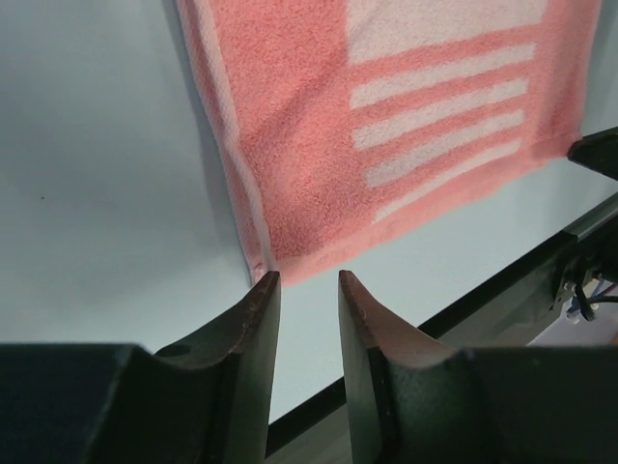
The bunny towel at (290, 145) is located 5.2 centimeters from the end effector's fingertips.
